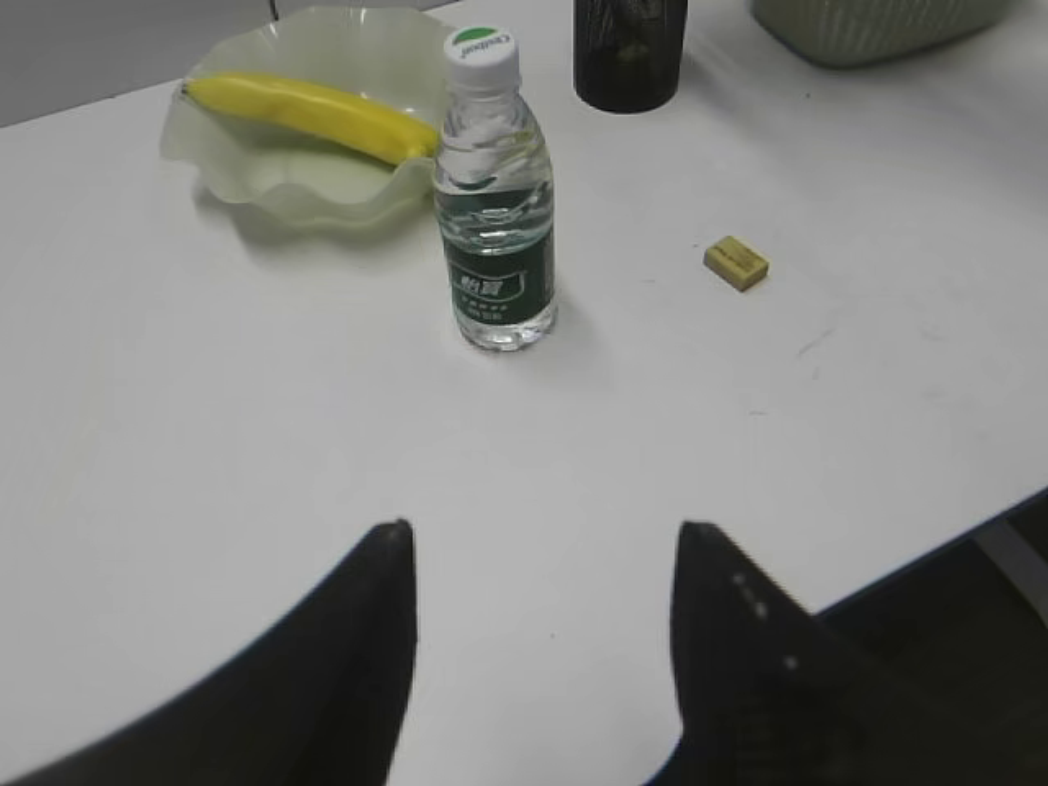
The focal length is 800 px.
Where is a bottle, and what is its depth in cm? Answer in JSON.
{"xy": [492, 212], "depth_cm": 37.2}
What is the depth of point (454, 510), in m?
0.391
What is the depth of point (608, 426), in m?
0.417
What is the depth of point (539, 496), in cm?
39.3
